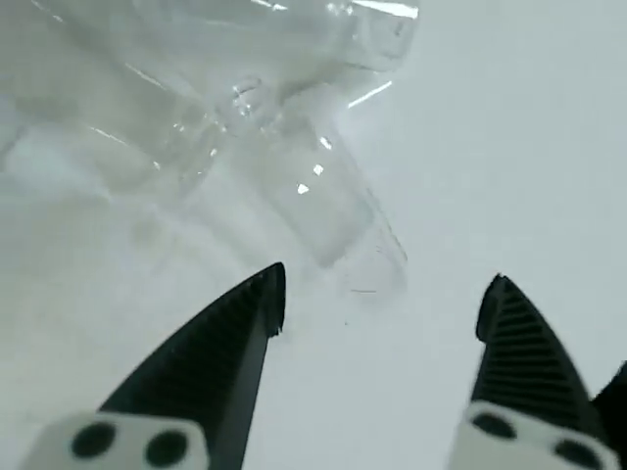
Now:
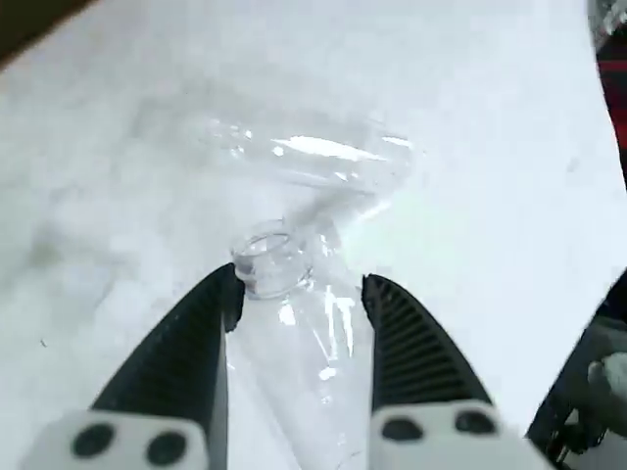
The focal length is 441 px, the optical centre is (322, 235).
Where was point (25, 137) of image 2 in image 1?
out of view
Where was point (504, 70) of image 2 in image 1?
out of view
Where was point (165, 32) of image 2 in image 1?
out of view
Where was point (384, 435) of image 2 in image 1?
on the gripper
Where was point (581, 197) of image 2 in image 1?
out of view
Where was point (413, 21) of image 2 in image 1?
out of view
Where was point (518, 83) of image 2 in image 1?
out of view
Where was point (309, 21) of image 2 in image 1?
out of view
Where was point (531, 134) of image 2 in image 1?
out of view
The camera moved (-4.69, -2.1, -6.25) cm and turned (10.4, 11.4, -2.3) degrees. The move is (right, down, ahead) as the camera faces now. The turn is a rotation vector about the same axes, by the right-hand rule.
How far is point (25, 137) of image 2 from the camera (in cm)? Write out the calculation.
Same point in image 1: out of view, so can't triangulate
Estimated depth ≈ 17.6 cm
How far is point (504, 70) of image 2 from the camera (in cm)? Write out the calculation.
Same point in image 1: out of view, so can't triangulate
Estimated depth ≈ 30.6 cm
